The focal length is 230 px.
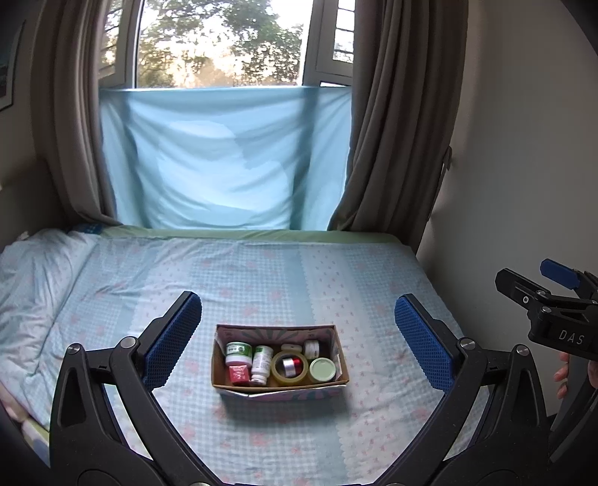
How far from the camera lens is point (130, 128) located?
832mm

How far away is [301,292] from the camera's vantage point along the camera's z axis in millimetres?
764

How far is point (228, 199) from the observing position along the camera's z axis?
116.1 centimetres

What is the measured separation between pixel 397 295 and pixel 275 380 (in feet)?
1.721

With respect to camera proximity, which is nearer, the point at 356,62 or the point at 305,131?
the point at 356,62

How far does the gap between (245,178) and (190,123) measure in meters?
0.394

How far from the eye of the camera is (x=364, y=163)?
880mm

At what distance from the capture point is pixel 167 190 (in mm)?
1076

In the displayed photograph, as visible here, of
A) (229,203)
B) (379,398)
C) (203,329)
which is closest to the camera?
(379,398)

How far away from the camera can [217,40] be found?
721 millimetres

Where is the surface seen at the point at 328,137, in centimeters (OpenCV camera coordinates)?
(13.6, -43.6, 102.6)

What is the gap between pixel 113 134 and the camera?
817mm

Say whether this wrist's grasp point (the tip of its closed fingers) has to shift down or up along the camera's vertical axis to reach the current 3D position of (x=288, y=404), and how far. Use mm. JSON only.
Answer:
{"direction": "down", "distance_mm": 401}

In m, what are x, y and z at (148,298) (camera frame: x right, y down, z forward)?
(-0.518, 0.235, 0.641)

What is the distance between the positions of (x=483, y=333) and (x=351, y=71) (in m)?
1.267

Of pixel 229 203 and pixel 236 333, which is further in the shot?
pixel 229 203

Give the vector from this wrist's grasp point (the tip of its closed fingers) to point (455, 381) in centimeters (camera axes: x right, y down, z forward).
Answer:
(5.0, 1.3, -8.2)

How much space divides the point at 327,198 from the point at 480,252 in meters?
0.807

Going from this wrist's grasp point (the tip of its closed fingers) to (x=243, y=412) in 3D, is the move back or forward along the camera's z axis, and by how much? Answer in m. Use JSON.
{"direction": "forward", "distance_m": 0.287}

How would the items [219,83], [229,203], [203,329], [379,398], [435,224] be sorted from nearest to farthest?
[379,398]
[203,329]
[219,83]
[435,224]
[229,203]

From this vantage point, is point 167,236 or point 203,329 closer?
point 203,329

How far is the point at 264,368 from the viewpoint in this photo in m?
0.496

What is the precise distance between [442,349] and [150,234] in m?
1.106

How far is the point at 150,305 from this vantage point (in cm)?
62.1

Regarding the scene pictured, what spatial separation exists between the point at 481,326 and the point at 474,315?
0.201 ft

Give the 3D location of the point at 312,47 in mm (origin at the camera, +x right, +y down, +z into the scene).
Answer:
(56, -800, 778)

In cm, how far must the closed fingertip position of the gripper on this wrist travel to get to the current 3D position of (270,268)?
72.7
